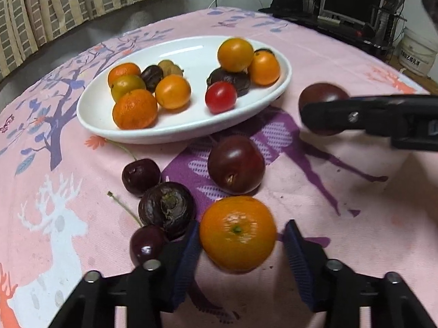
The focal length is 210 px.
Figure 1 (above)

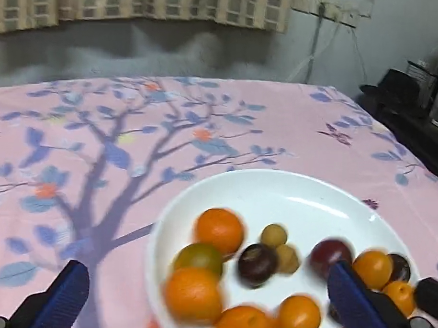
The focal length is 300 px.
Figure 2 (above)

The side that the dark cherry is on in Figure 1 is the left.
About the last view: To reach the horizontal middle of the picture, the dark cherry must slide left.
